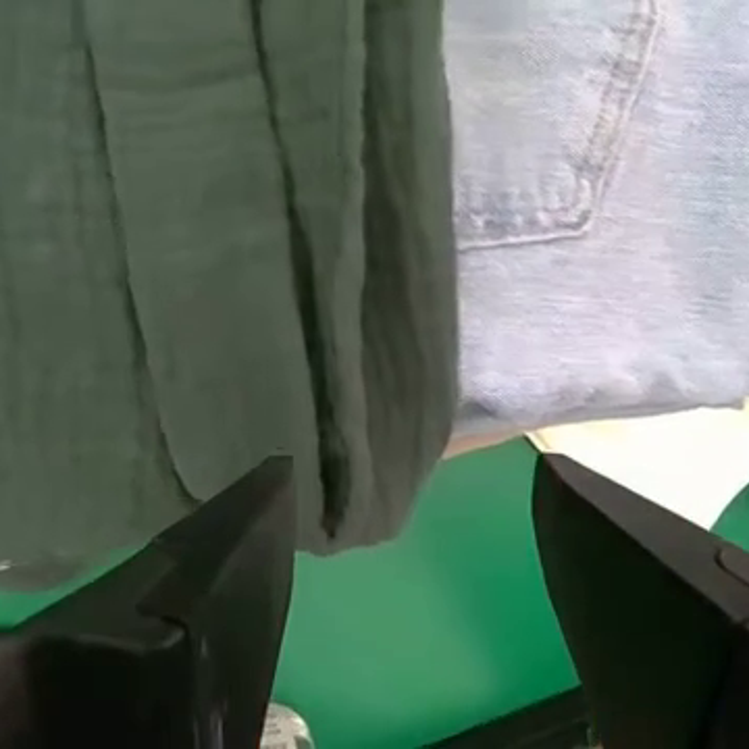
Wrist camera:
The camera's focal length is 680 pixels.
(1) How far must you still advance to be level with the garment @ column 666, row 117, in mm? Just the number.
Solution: 127
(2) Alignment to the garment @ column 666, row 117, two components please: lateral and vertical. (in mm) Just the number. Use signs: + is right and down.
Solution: (+84, -58)
